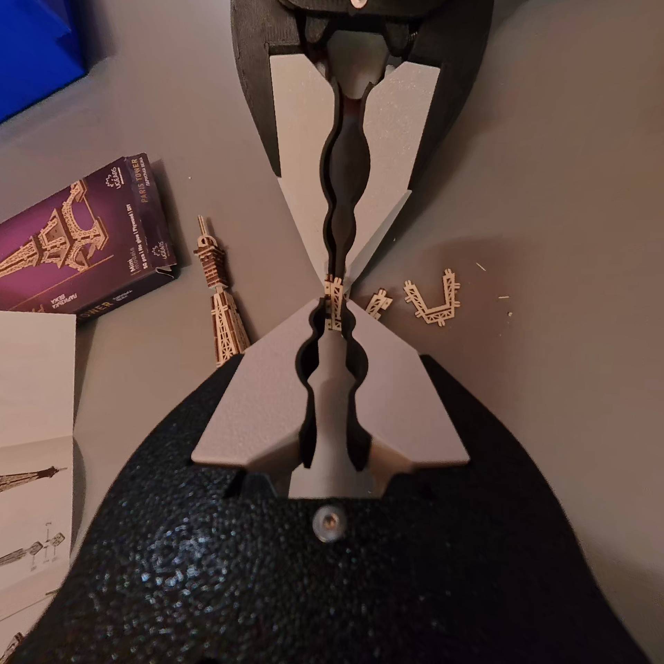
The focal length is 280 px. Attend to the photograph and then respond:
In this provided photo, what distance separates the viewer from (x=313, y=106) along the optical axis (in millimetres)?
111

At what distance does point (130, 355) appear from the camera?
0.20m

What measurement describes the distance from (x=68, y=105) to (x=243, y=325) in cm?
24.8

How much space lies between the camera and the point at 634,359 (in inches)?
5.63

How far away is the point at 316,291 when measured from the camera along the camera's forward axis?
178mm

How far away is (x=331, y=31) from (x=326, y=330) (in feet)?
0.43

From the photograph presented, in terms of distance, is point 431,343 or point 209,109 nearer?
point 431,343

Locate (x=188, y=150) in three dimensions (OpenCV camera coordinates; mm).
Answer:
(-106, -134, 206)

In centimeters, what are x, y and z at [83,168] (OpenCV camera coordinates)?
(-19.8, -13.0, 22.1)

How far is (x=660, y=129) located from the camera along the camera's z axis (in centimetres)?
15.1

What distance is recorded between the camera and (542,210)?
15.8 centimetres

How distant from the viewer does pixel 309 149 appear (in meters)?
0.12

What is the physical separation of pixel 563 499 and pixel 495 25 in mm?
279

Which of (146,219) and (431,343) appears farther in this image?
(146,219)

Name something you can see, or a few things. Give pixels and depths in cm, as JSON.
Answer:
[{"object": "table", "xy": [433, 302], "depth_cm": 16.4}]

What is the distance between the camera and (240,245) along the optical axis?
19.0cm

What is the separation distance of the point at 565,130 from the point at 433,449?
8.01 inches

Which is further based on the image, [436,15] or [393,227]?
[393,227]
